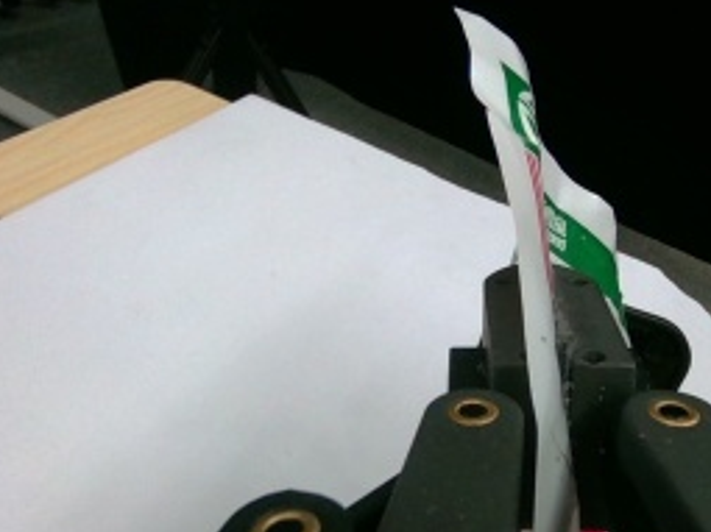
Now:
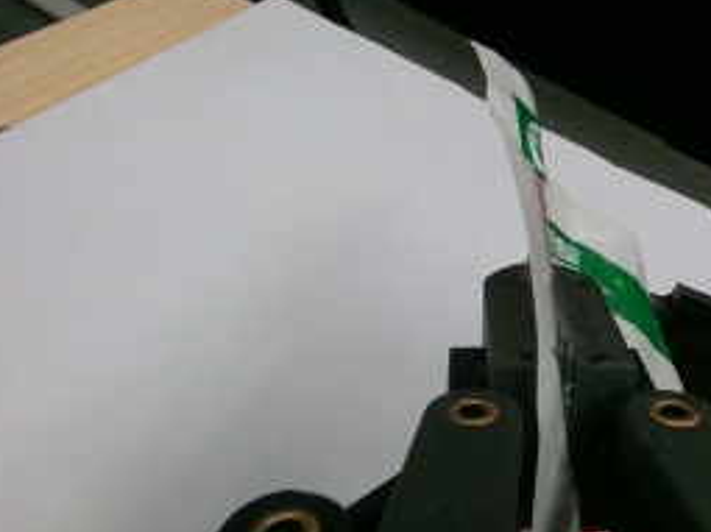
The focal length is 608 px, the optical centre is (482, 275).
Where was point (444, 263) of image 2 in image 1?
[417, 324]
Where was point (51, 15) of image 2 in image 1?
[18, 123]
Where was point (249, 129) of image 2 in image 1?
[230, 211]
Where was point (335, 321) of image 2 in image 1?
[318, 381]
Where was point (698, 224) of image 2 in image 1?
[649, 285]
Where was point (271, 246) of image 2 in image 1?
[255, 315]
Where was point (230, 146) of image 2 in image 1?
[213, 227]
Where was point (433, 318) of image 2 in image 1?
[409, 374]
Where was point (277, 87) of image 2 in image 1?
[255, 174]
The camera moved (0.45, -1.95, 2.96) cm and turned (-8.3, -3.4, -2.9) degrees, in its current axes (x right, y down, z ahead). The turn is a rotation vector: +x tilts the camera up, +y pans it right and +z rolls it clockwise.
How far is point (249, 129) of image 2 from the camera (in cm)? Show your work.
Same point in image 1: (230, 211)
Lens distortion: small
Corrected for the turn = (230, 211) rotated by (8.3, 3.4, 2.9) degrees = (271, 110)
Disparity in x = 271 - 249 = 22 px
Pixels from centre = 271 - 482 = -211 px
Depth = (focal length * move right - pixels from centre * move ahead) / disparity = (608 * 0.45 - (-211) * 2.96) / 22 = (273.6 - (-624.56)) / 22 = 898.16 / 22 = 40.8 cm
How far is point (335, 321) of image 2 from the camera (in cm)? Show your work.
Same point in image 1: (318, 381)
Lens distortion: small
Corrected for the turn = (318, 381) rotated by (8.3, 3.4, 2.9) degrees = (355, 284)
Disparity in y = 284 - 321 = -37 px
Pixels from centre = 284 - 275 = 9 px
Depth = (focal length * move down - pixels from centre * move ahead) / disparity = (608 * (-1.95) - 9 * 2.96) / (-37) = (-1185.6 - 26.64) / (-37) = -1212.24 / (-37) = 32.8 cm
